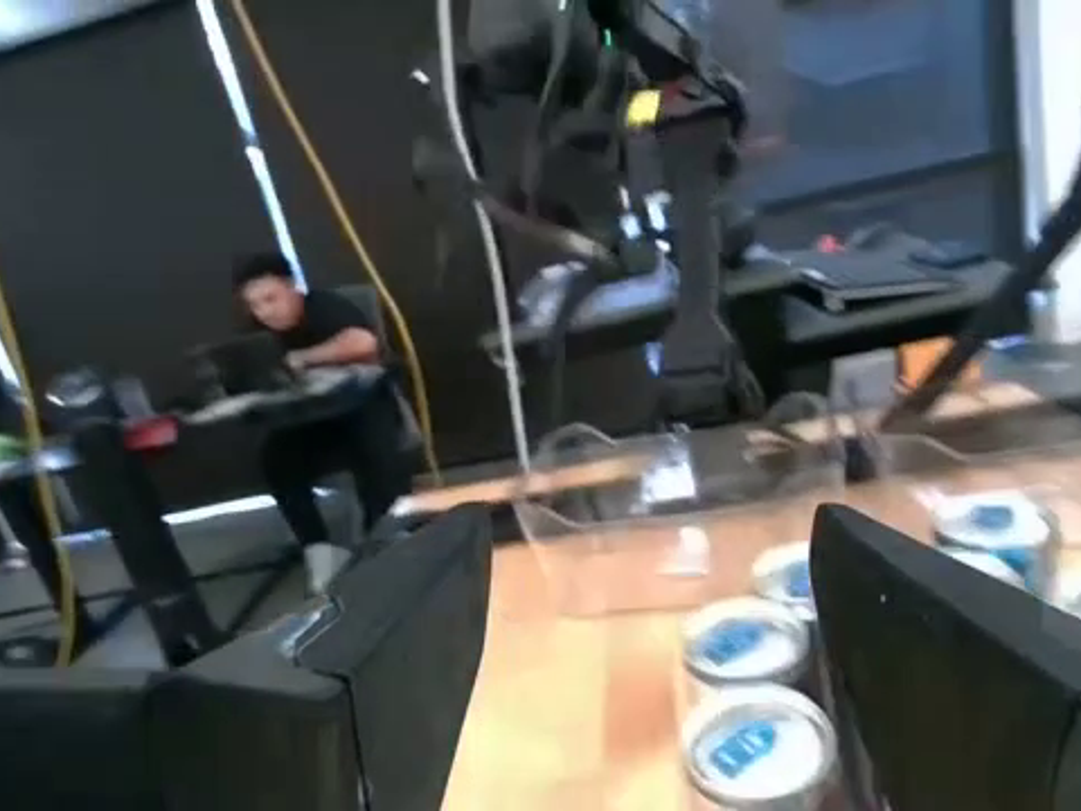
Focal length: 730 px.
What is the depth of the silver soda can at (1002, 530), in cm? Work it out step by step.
True span ≈ 5.6 cm
Edges: (942, 501), (1055, 557)
Apparent span = √((1055 - 942)² + (557 - 501)²) = 126 px
Distance from the camera = focal length · true span / apparent span = 730 · 5.6 / 126 = 32.4 cm
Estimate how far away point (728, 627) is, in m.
0.32
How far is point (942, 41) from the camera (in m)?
2.93
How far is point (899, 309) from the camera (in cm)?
101.0
